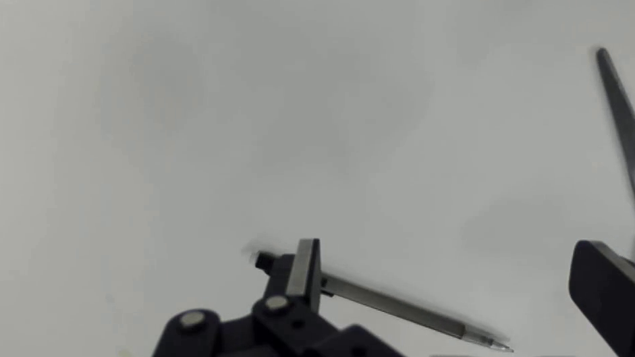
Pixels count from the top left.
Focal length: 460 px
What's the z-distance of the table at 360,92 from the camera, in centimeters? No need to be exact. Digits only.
21
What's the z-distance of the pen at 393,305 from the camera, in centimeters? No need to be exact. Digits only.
25
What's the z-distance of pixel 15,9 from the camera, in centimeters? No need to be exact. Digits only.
23
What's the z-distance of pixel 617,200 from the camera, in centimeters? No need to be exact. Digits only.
21
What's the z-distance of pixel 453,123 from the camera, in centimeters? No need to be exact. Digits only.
21
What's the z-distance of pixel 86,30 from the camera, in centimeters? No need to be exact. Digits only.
23
